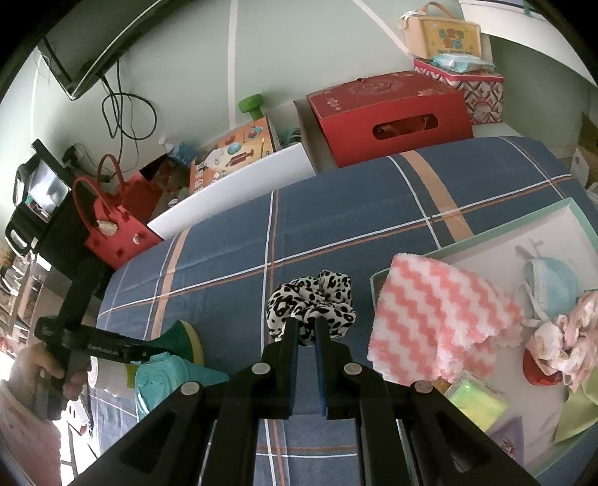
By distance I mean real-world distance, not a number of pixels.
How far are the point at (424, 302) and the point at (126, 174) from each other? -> approximately 0.917m
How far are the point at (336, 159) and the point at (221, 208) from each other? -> approximately 0.249m
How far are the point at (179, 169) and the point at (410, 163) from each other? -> approximately 0.650m
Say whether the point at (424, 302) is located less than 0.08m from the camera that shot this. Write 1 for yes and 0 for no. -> 0
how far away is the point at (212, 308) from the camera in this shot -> approximately 0.283m
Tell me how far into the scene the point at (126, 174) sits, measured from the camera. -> approximately 0.599m
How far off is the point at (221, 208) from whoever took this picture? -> approximately 0.437m
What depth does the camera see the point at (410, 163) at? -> approximately 0.289m
